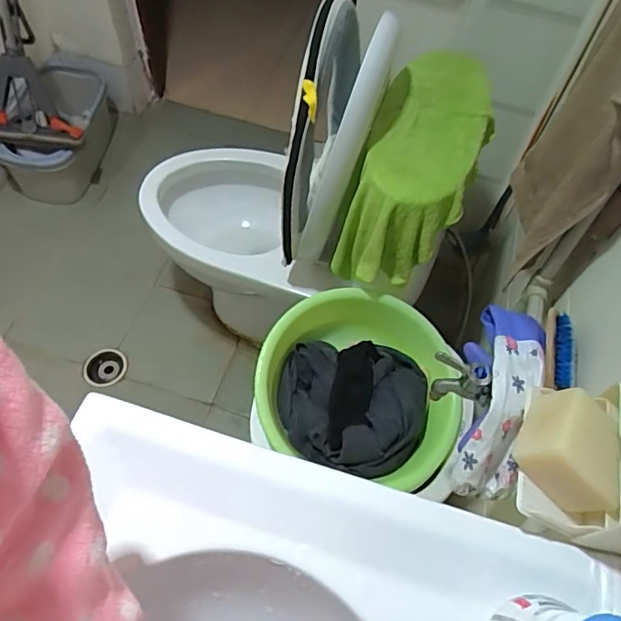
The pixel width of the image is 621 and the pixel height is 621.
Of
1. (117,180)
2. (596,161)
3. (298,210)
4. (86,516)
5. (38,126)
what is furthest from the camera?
(117,180)

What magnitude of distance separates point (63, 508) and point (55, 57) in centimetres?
188.4

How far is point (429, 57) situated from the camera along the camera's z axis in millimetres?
909

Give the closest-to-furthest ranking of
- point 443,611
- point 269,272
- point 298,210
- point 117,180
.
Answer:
point 443,611 < point 298,210 < point 269,272 < point 117,180

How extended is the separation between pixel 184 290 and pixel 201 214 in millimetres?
325

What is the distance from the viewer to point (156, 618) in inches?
18.10

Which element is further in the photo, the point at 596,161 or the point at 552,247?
the point at 552,247

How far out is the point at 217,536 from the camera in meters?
0.44

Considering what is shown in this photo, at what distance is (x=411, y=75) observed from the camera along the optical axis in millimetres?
905

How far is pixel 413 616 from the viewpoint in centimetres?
42.5

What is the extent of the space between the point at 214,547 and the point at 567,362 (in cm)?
44.4

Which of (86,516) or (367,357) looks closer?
(86,516)

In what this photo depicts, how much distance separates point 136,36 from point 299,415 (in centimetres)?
148.7

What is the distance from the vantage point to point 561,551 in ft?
1.41

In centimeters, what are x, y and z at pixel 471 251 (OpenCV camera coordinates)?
(41.3, -15.1, 134.7)

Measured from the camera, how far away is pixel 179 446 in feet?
1.51

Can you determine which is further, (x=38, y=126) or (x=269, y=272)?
(x=38, y=126)

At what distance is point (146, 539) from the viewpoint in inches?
17.03

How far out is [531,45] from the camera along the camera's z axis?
1.06m

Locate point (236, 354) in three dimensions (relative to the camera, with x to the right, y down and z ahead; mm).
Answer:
(-212, 126, 1496)

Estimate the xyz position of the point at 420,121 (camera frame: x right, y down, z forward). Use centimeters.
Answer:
(17.7, -30.4, 84.6)

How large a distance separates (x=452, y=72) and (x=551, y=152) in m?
0.24

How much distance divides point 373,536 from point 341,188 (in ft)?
2.19
